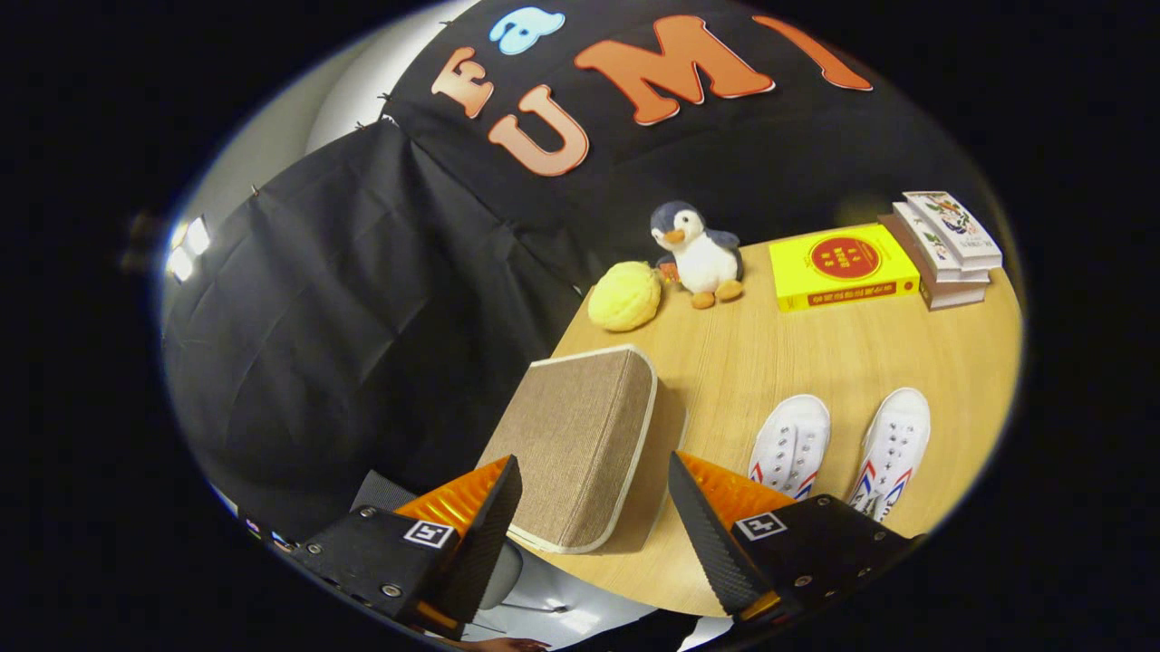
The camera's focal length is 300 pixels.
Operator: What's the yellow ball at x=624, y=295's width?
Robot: 0.157 m.
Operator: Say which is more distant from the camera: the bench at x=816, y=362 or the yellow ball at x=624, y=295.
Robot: The yellow ball.
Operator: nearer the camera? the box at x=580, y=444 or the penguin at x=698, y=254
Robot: The box.
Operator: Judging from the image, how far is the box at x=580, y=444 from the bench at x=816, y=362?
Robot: 0.341 m.
